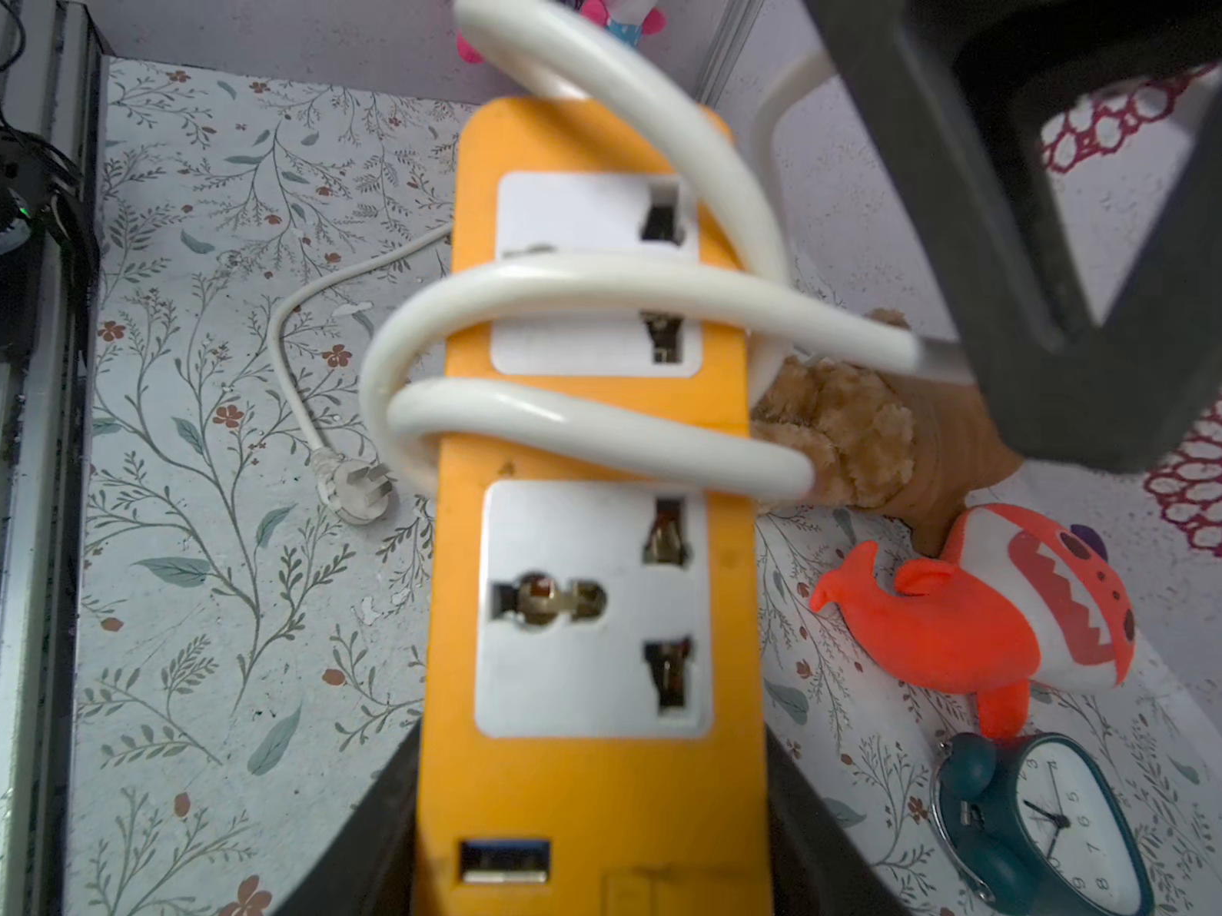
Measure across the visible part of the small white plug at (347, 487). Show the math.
True size ≈ 4.5 cm
Opposite edges: (316, 478), (390, 501)
Size in pixels = √((390 − 316)² + (501 − 478)²) = 77 px
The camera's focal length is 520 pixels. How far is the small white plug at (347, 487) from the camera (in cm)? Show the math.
Depth = focal length × true size ÷ size in pixels = 520 × 4.5 ÷ 77 = 30.4 cm
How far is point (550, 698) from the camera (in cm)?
7.4
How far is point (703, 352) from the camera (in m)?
0.081
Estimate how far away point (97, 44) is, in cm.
48.9
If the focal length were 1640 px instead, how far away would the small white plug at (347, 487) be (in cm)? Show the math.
Depth = focal length × true size ÷ size in pixels = 1640 × 4.5 ÷ 77 = 95.8 cm
